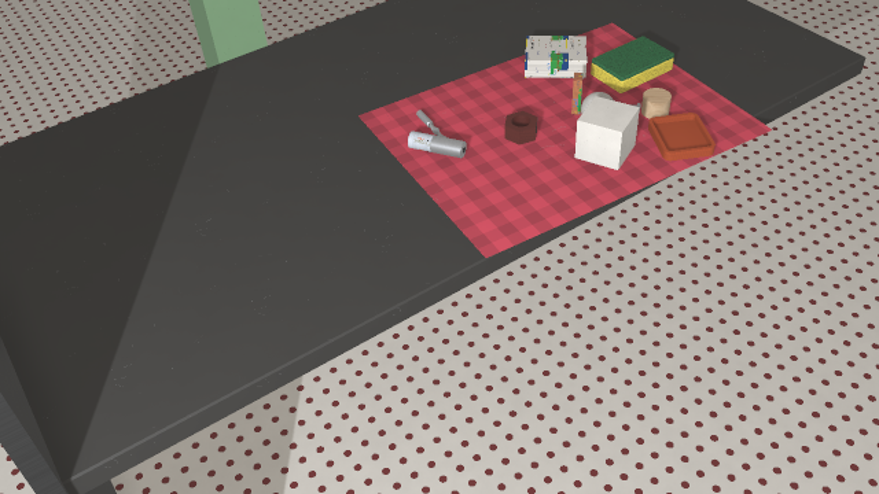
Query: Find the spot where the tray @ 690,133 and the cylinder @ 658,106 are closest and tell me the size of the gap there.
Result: 0.4 inches
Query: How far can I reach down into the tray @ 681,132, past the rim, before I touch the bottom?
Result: 0.3 inches
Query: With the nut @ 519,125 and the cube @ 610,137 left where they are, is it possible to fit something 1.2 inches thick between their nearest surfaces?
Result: Yep
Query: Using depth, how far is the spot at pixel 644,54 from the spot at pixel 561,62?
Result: 4.4 inches
